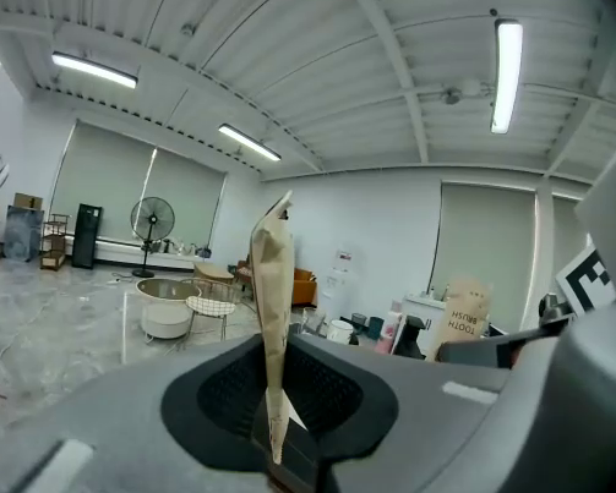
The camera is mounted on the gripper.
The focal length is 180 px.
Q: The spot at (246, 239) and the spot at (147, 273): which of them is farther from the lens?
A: The spot at (246, 239)
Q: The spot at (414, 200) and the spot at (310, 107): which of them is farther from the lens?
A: The spot at (414, 200)
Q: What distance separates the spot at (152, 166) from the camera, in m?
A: About 2.77 metres
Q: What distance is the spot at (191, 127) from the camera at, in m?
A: About 2.73 metres
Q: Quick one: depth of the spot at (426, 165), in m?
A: About 2.63 metres
